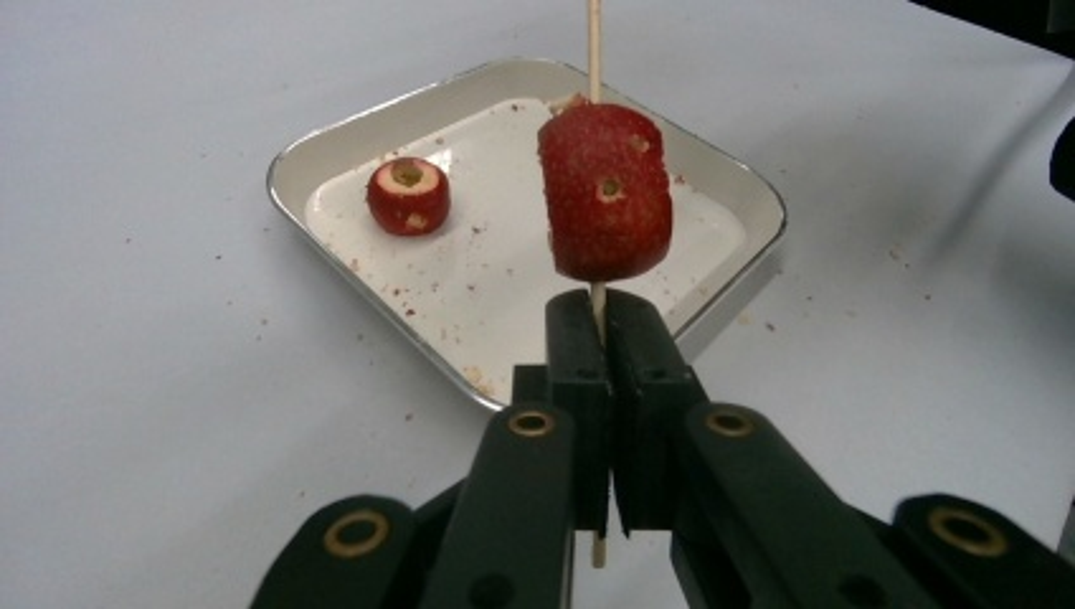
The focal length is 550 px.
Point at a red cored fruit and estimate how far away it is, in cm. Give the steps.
Pixel: (409, 196)
Edges: (368, 196), (450, 196)
Apparent size = 450 - 368 = 82 px
True size: about 2.8 cm
Depth = focal length * true size / apparent size = 550 * 2.8 / 82 = 18.8 cm
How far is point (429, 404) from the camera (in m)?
0.160
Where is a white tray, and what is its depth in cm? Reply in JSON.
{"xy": [460, 285], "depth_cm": 18.7}
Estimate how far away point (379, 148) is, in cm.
22.5
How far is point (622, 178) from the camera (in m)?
0.074
